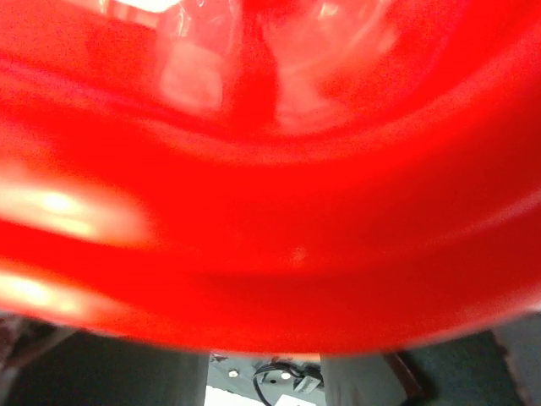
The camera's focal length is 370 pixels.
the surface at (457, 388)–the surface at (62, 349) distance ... 45 mm.
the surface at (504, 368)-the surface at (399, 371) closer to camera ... The surface at (504, 368).
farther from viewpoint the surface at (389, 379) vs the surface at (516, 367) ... The surface at (389, 379).
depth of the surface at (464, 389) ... 39 mm.
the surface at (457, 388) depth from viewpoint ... 40 mm.
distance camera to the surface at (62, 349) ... 41 mm.
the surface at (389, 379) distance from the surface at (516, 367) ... 29 mm.
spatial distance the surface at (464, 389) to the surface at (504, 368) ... 8 mm.
